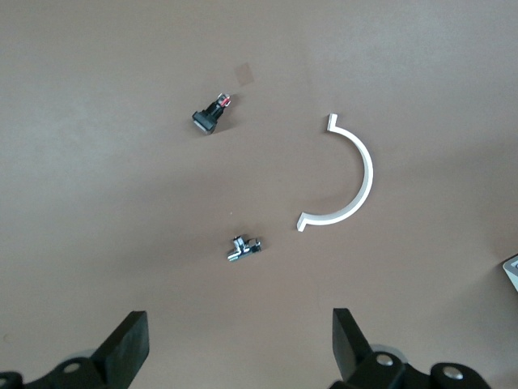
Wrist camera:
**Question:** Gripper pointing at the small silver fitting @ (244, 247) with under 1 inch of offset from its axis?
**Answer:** no

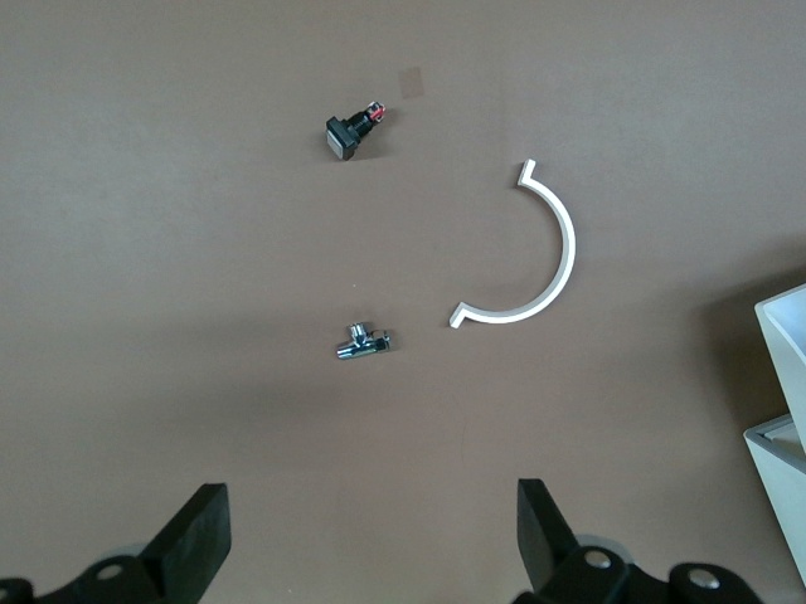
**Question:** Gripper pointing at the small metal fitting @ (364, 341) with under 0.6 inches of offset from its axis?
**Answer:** no

